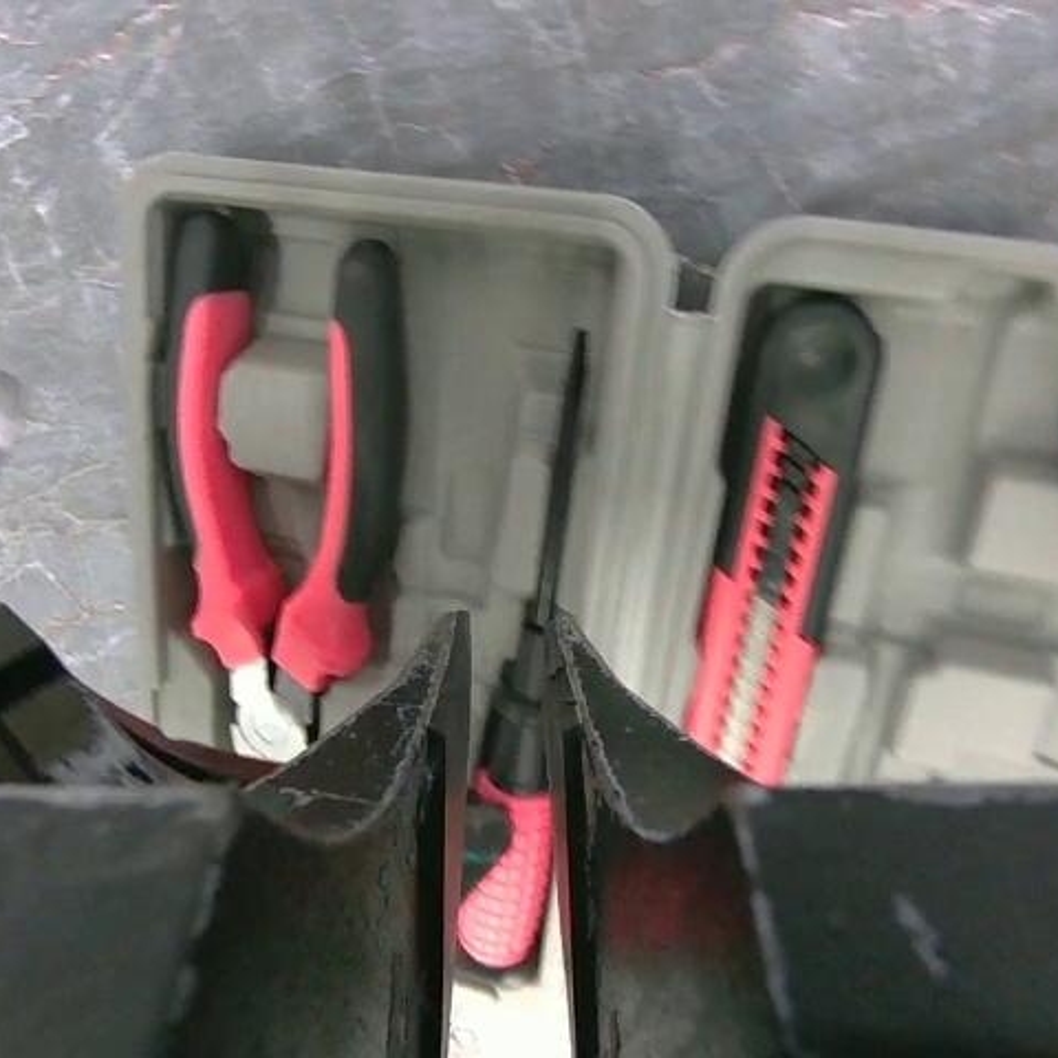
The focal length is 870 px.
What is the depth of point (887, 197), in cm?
17.0
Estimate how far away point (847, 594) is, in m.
0.184
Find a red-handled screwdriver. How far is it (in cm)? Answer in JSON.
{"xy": [508, 876], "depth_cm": 21.3}
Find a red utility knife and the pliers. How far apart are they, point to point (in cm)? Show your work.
Red utility knife: at (796, 424), depth ≈ 16.7 cm
Pliers: at (322, 644), depth ≈ 20.6 cm
Gap in the image plane ≈ 11.1 cm
Depth gap = 20.6 - 16.7 = 3.9 cm
Total distance = √(gap in the image plane² + depth gap²) = √(11.1² + 3.9²) = 11.8 cm
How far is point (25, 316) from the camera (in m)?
0.232
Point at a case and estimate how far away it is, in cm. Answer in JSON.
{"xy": [1008, 644], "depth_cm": 17.9}
